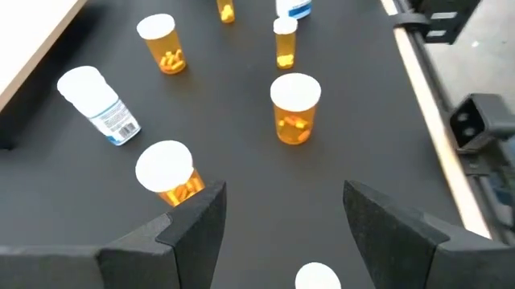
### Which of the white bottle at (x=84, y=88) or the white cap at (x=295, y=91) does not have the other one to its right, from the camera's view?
the white cap

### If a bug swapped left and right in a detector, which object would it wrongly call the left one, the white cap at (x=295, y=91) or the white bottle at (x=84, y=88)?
the white cap

